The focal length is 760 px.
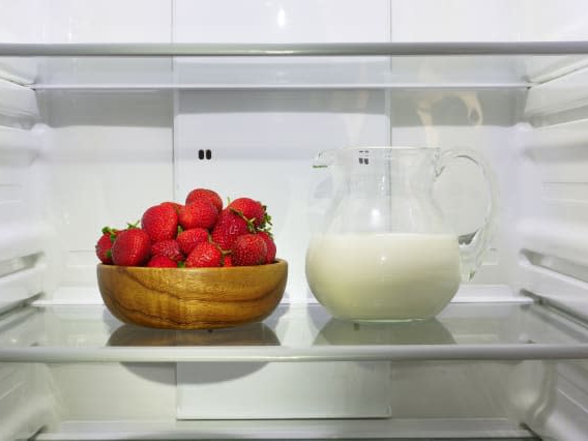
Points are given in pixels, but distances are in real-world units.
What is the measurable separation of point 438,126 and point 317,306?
1.19ft

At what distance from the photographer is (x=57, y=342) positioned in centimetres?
87

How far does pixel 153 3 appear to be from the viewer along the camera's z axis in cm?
119

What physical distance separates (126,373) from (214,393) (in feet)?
0.46

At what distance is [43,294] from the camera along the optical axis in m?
1.21

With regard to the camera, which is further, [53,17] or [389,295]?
[53,17]

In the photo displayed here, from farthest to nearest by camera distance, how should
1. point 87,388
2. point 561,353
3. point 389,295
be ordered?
point 87,388
point 389,295
point 561,353

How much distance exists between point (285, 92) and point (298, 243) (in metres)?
0.24

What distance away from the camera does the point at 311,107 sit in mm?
1202

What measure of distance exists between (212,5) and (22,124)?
348 millimetres

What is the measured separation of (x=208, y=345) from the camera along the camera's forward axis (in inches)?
31.8

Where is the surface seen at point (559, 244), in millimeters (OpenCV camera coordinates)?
(376, 34, 1082)

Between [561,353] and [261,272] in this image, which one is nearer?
[561,353]

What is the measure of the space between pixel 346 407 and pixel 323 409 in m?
0.03

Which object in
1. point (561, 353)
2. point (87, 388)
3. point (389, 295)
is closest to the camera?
point (561, 353)

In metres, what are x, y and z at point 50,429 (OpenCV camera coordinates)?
(-0.34, 0.29, 1.05)

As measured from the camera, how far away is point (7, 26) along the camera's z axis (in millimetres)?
1105

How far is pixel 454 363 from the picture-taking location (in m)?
1.15

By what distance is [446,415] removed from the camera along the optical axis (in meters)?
1.11

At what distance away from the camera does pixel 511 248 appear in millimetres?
1225

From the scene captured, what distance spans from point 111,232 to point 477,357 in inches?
19.3

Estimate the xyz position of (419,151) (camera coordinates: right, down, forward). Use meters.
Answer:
(0.16, -0.09, 0.97)
